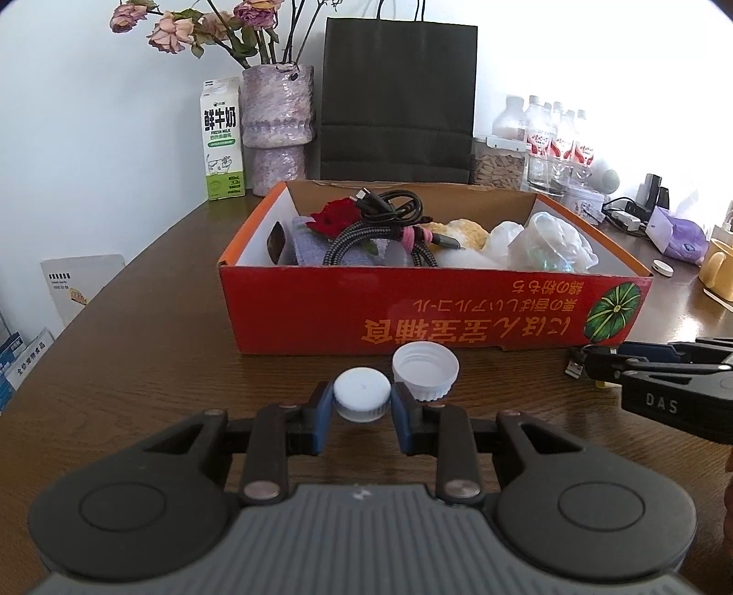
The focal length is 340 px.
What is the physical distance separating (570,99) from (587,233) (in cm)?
49.2

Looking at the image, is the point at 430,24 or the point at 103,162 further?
the point at 103,162

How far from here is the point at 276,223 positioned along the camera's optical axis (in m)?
0.315

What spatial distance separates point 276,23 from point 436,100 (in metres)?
0.292

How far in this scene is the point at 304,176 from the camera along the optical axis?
1.937ft

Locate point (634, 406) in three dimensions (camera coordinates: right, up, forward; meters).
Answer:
(0.142, -0.053, 0.131)

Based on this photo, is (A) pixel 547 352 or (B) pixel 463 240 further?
(B) pixel 463 240

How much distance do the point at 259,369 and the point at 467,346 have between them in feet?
0.482

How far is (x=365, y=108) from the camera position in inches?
19.66

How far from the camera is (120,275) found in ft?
1.115

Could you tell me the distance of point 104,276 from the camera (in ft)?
2.600

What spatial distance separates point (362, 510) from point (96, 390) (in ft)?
0.803

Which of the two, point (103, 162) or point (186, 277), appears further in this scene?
point (103, 162)

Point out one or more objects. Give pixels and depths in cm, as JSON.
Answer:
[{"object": "red cardboard box", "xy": [412, 316], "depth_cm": 21.4}, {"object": "plastic bag", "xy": [549, 247], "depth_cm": 20.1}, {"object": "wooden table", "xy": [137, 343], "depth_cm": 24.1}, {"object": "small white bottle cap", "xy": [362, 399], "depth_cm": 14.2}]

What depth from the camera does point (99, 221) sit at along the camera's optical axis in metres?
0.704

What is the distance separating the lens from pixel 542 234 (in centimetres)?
20.5

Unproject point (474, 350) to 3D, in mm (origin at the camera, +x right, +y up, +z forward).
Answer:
(82, -33, 242)

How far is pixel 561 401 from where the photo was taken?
0.198m
